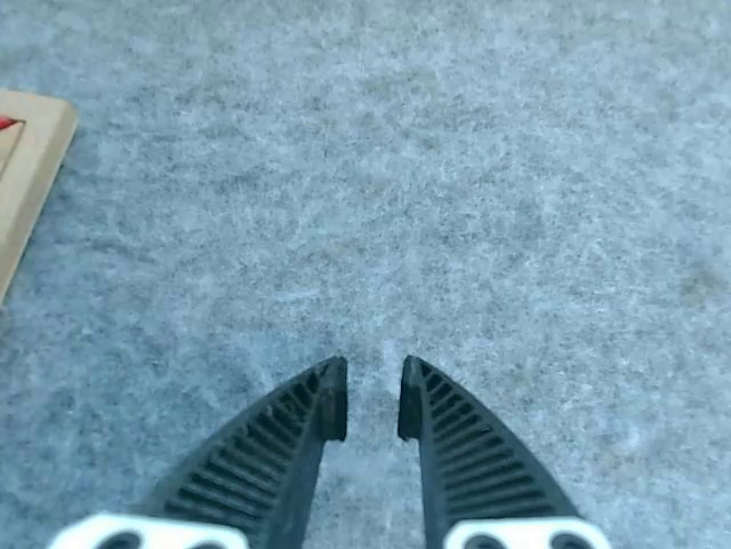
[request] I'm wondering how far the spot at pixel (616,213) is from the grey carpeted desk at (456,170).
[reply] About 2.2 in
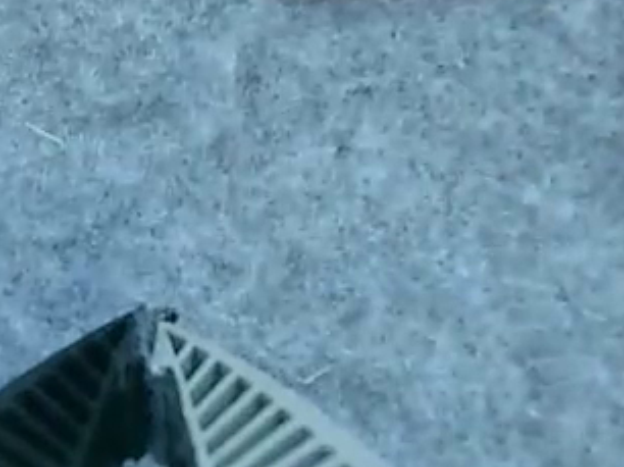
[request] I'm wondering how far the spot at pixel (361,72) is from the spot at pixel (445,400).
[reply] About 1.9 in
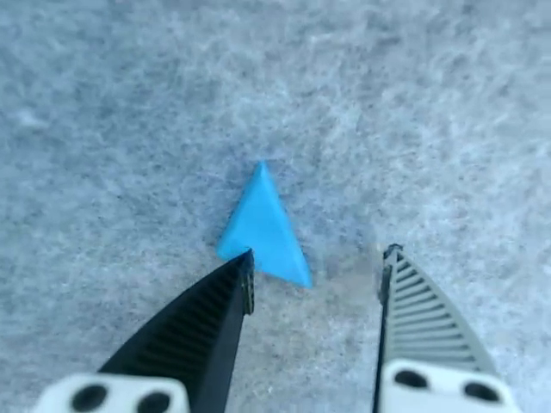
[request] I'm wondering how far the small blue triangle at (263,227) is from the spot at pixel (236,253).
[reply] About 0.5 in
